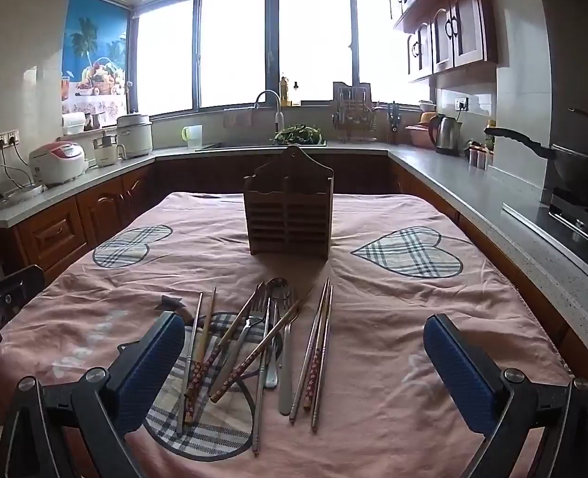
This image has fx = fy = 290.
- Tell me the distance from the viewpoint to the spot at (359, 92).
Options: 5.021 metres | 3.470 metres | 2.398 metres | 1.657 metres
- 1.657 metres
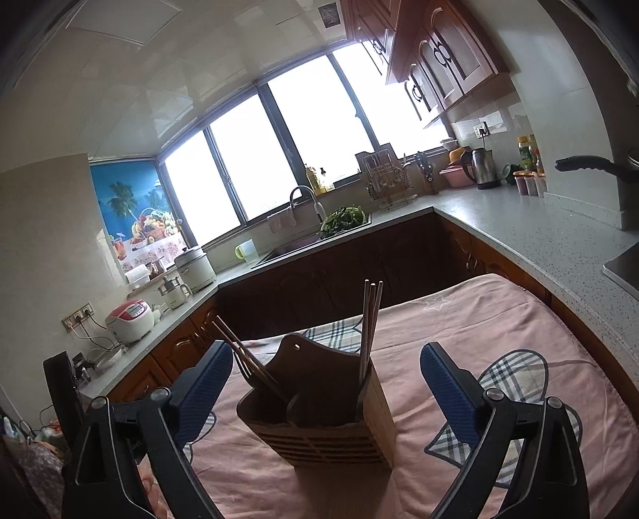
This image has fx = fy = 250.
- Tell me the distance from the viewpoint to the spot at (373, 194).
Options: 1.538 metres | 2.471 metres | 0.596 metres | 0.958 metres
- 1.538 metres
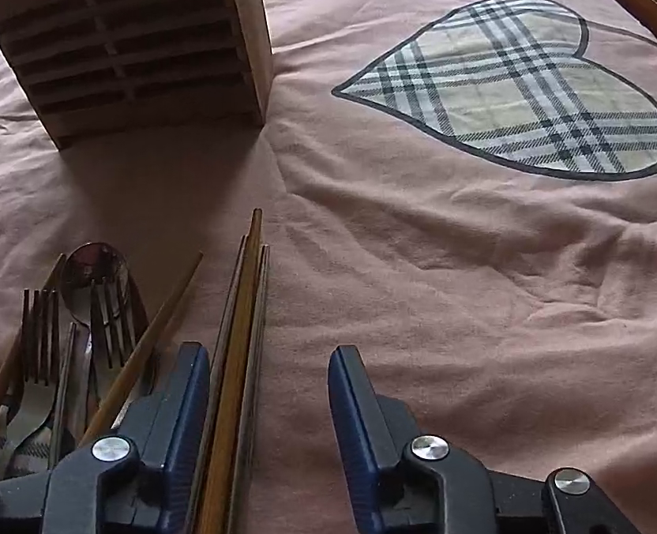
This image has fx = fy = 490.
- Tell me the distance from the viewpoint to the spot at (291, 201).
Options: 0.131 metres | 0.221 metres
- 0.221 metres
